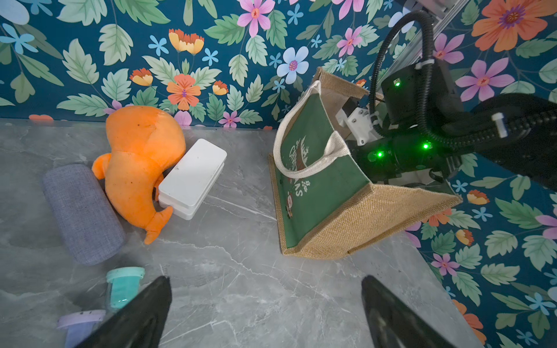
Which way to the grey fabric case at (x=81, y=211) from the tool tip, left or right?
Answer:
Going by the photo, left.
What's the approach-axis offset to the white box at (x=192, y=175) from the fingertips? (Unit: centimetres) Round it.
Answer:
About 25 centimetres along the axis.
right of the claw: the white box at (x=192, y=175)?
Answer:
no
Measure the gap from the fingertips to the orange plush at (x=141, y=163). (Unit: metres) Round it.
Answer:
My estimate: 0.31 metres.
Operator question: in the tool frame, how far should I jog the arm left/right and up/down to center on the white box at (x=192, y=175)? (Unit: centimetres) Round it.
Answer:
In the tool frame, pointing the fingers straight at the white box at (x=192, y=175) calls for a shift of 14 centimetres to the left and 7 centimetres down.
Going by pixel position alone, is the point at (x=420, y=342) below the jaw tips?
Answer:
Yes.
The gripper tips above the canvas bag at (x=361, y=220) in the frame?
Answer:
No.
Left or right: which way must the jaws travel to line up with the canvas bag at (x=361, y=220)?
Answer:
Should be right.
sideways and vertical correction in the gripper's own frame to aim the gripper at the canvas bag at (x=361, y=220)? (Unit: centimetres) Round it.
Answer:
The alignment correction needed for the canvas bag at (x=361, y=220) in the gripper's frame is 14 centimetres to the right and 10 centimetres down.
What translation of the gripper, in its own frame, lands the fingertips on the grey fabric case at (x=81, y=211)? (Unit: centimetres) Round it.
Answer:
It's 26 centimetres to the left, 8 centimetres down and 16 centimetres forward.
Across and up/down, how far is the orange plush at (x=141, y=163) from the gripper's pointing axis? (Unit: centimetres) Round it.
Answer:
Aligning the claw with the orange plush at (x=141, y=163) in the tool frame takes 20 centimetres to the left and 4 centimetres down.
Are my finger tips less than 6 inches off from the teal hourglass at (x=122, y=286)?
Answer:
no
